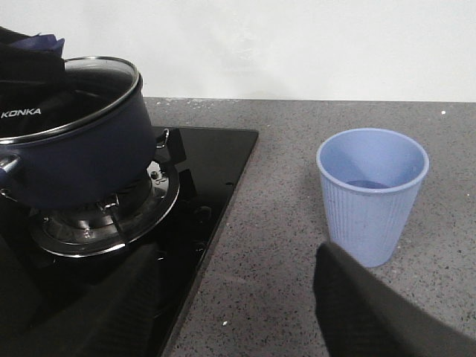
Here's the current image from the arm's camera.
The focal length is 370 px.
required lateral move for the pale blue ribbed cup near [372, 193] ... right
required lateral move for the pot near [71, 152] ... left
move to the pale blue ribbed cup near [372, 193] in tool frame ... 0.093 m to the right; 0.037 m down; 0.142 m forward
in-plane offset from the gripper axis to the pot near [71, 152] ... 0.144 m to the left; 0.025 m down
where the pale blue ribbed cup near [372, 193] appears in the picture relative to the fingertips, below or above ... above
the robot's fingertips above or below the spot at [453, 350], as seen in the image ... above
